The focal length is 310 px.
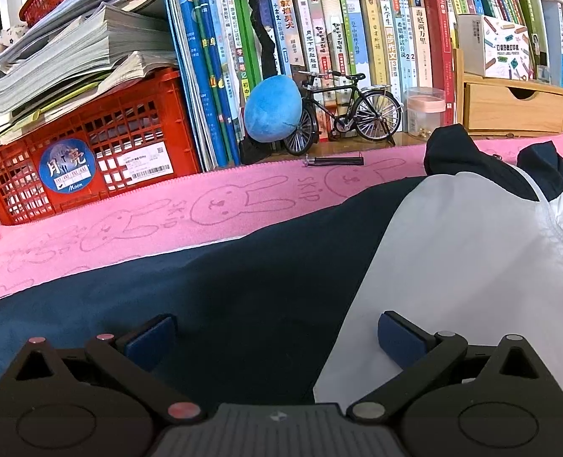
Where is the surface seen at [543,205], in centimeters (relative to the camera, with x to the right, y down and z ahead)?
(18.6, -1.9, 16.6)

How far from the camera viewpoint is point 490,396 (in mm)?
53

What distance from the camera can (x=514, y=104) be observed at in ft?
1.113

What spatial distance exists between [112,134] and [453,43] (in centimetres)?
48.3

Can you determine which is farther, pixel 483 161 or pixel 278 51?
pixel 278 51

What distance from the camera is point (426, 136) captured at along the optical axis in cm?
38.0

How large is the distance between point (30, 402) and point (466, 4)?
582 millimetres

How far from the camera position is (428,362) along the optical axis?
0.074 meters

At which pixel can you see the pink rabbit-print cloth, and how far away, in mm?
[195, 206], 294 mm

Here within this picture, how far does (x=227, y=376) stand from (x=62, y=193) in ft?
1.271

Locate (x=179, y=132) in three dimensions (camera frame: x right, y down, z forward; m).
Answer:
(-0.116, -0.110, 0.335)

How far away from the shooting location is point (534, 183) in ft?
0.601

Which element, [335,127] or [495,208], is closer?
[495,208]

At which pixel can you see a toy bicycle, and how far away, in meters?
[346,109], 0.368 meters

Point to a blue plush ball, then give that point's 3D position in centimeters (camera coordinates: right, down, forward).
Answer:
(273, 109), at (-0.8, -12.4, 31.3)

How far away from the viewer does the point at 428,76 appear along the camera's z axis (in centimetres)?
36.5

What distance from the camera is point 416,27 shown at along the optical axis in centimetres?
32.9

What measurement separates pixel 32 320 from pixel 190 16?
12.88 inches

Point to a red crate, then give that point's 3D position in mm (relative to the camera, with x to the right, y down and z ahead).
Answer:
[81, 155], at (-252, -95, 334)

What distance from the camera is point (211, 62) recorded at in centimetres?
31.4

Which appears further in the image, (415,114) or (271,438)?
(415,114)
